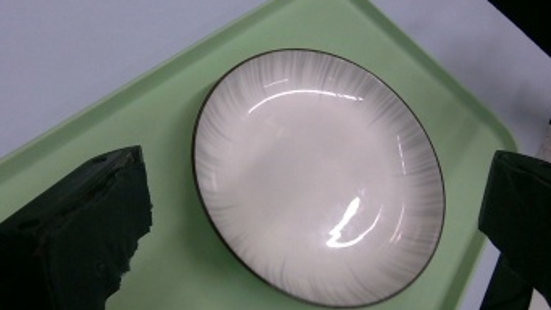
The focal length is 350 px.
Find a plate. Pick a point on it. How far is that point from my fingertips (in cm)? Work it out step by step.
Where the fingertips would meet: at (311, 173), depth ≈ 11.4 cm
Plate: at (319, 175), depth ≈ 25.5 cm
Forward = object depth - fingertip depth = 25.5 - 11.4 = 14.1 cm
Right of the fingertips ≈ 1.8 cm
Down from the fingertips ≈ 1.0 cm
Straight-line distance = sqrt(forward^2 + right^2 + down^2) = sqrt(14.1^2 + 1.8^2 + 1.0^2) = 14.2 cm
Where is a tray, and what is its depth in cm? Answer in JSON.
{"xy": [173, 296], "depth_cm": 19.9}
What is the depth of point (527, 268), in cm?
7.4
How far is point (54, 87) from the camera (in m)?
0.23
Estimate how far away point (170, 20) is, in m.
0.28
